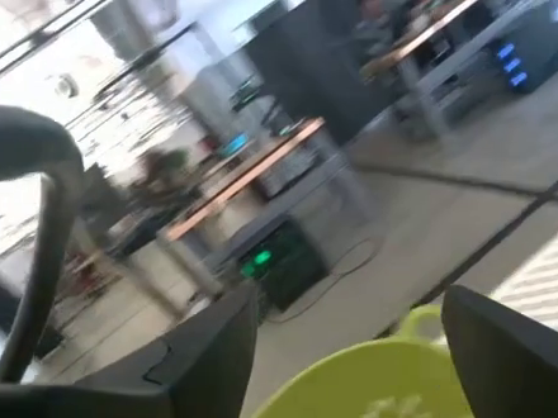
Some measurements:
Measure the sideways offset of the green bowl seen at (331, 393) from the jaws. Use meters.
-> 0.005 m to the left
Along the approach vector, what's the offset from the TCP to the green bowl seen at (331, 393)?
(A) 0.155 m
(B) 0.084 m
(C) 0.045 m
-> B
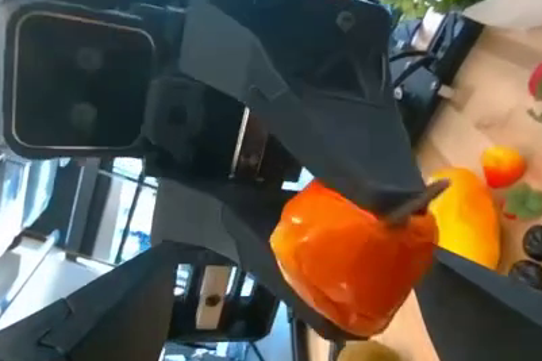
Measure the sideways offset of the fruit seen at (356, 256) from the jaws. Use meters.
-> 0.005 m to the right
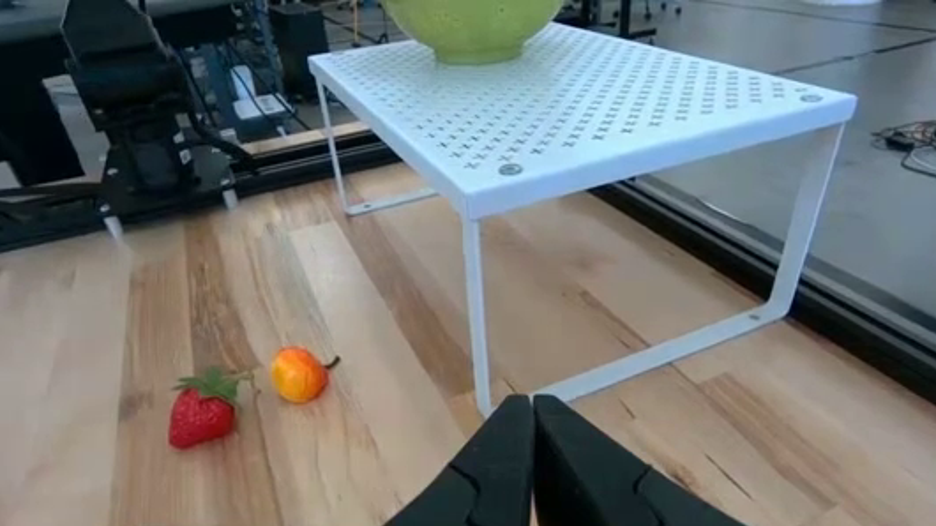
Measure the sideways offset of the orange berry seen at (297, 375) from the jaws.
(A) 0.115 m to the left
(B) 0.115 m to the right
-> A
